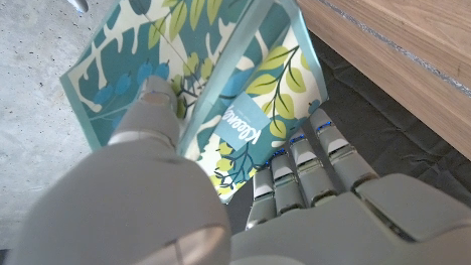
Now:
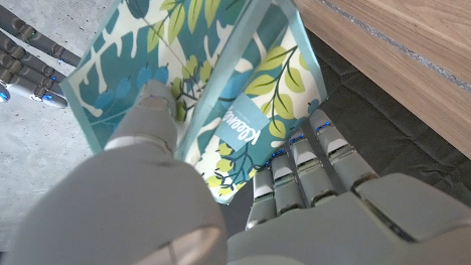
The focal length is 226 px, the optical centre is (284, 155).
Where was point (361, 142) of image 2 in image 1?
[353, 134]
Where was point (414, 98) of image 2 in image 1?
[403, 91]
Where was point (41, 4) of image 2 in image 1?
[34, 0]
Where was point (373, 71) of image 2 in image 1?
[365, 65]
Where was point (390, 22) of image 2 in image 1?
[380, 19]
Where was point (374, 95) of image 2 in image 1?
[366, 88]
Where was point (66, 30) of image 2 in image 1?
[60, 26]
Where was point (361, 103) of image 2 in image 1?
[354, 96]
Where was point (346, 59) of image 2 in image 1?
[339, 54]
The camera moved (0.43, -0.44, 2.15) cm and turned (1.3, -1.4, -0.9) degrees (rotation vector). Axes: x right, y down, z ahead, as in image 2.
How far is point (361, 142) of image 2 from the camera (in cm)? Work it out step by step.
Same point in image 1: (353, 134)
Lens distortion: small
Corrected for the turn = (353, 134) rotated by (-1.3, 1.4, 0.9) degrees = (359, 140)
Parallax in x = 359 − 361 = -2 px, too small to triangulate
Estimated depth ≈ 65.5 cm
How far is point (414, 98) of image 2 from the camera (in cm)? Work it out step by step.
Same point in image 1: (403, 91)
Lens distortion: small, but non-square pixels can throw off triangulation
Estimated depth ≈ 51.6 cm
